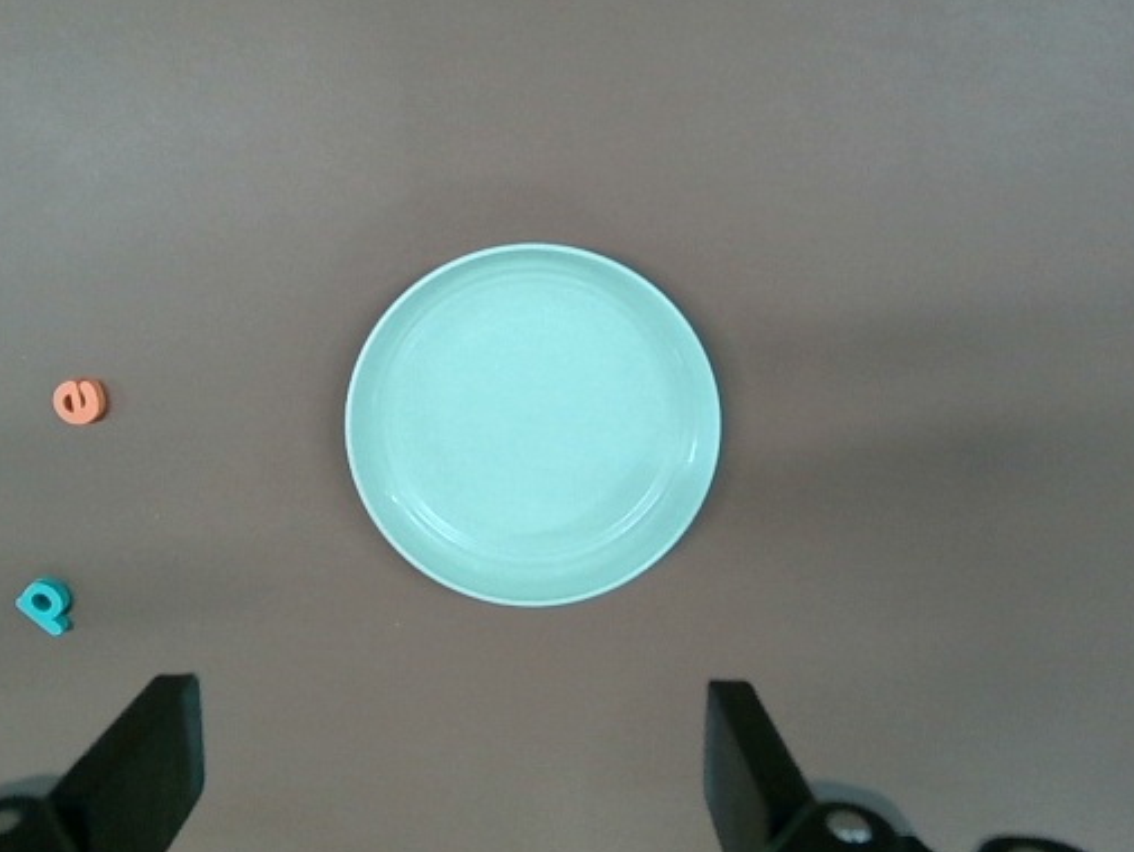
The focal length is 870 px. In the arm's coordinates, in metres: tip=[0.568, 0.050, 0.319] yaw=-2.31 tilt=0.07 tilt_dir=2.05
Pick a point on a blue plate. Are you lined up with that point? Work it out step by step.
Blue plate: pixel (536, 420)
Where the gripper would land: (507, 387)
Error right in the image ≈ 0.016 m
Error up in the image ≈ -0.019 m
Image right, in the arm's axes = (cos(yaw), sin(yaw)) = (cos(-2.31), sin(-2.31)) = (-0.674, -0.739)
Image up, in the arm's axes = (-sin(yaw), cos(yaw)) = (0.739, -0.674)
Move = error right × image right + error up × image up = 0.016 × (-0.674, -0.739) + (-0.019) × (0.739, -0.674) = (-0.025, 0.001) m
New position = tip + move = (0.568, 0.050) + (-0.025, 0.001) = (0.543, 0.051) m
Distance to move = √((-0.025)² + 0.001²) = 0.025 m
Lined up (within 0.02 m)? 0.025 ≥ 0.02, so no
